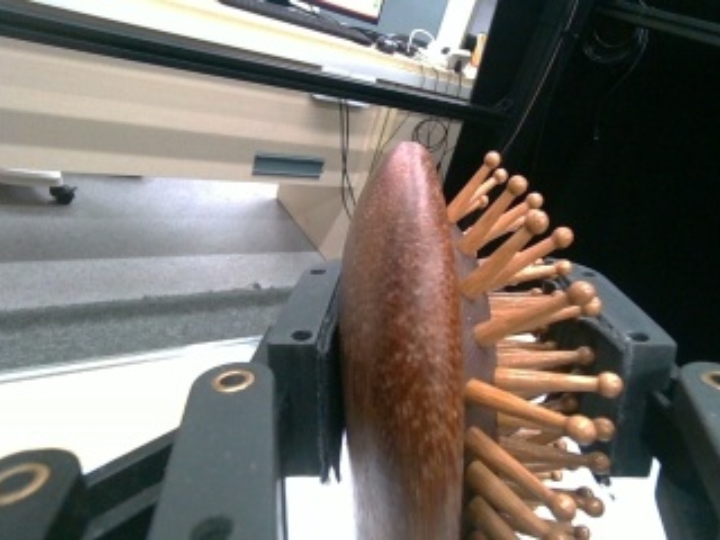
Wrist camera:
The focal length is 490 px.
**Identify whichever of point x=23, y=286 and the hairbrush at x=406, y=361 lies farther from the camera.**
Point x=23, y=286

